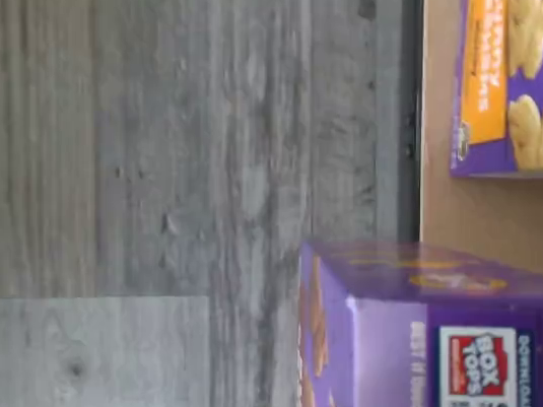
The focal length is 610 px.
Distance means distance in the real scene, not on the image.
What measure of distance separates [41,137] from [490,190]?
30.7 cm

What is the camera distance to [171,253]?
17.45 inches

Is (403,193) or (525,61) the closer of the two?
(525,61)

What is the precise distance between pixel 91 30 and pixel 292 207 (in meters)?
0.190

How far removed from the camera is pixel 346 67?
445 millimetres

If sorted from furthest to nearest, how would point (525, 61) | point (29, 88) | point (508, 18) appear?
1. point (29, 88)
2. point (508, 18)
3. point (525, 61)

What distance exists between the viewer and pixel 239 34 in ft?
1.448

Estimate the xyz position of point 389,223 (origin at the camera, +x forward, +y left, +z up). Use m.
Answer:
(0.450, -0.087, -0.015)

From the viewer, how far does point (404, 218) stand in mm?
451

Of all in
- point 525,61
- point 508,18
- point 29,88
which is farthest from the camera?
point 29,88

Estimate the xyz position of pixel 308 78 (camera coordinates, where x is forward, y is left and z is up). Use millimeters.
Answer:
(444, -27, 91)

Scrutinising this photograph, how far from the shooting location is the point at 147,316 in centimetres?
44.4

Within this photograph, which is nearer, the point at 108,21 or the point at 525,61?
the point at 525,61

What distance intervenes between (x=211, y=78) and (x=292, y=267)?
0.149m

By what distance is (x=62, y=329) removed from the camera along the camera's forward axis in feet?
1.450

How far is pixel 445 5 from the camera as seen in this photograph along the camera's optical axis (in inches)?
14.89

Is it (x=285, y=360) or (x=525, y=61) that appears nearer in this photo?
(x=525, y=61)

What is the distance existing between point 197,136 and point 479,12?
0.206m

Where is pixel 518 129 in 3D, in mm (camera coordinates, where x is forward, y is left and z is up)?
(282, -114, 34)

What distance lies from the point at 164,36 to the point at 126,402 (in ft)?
0.867

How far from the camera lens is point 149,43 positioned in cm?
43.9

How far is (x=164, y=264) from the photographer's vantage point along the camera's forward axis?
17.45 inches

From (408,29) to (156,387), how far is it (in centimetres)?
31.7
